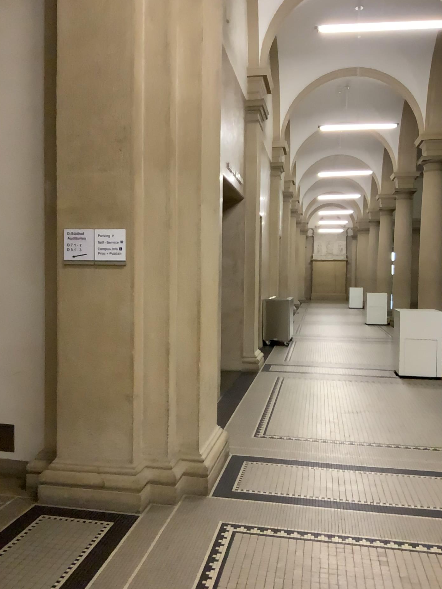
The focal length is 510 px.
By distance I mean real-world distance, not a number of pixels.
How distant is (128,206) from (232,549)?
2.14 meters

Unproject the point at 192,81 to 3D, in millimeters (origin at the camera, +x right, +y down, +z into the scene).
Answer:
(-197, -1479, 3504)

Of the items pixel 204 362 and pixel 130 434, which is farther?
pixel 204 362

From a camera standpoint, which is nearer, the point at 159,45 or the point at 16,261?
the point at 159,45

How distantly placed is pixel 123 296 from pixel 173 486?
1336 millimetres

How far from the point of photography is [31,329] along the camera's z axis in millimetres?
3734

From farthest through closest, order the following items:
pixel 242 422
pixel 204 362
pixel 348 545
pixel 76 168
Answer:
1. pixel 242 422
2. pixel 204 362
3. pixel 76 168
4. pixel 348 545

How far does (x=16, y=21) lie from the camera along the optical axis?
12.0 ft

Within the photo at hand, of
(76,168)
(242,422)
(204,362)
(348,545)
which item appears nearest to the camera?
(348,545)

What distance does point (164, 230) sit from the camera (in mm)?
3429

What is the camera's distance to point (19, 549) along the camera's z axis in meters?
2.78

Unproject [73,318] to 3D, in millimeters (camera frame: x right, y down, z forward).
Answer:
(-977, 155, 3360)

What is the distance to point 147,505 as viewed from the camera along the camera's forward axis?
327 centimetres

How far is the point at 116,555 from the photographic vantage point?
8.91 feet

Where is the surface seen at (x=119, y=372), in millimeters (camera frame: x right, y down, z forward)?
(-671, 512, 3328)

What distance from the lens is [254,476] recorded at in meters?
3.77

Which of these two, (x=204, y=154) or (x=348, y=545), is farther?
(x=204, y=154)

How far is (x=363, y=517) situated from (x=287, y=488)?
59 cm

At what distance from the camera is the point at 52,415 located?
142 inches

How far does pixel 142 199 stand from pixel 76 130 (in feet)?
2.04

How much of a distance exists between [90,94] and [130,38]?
1.46 ft

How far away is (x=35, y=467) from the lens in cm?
353

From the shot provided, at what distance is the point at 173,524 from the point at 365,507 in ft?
4.12
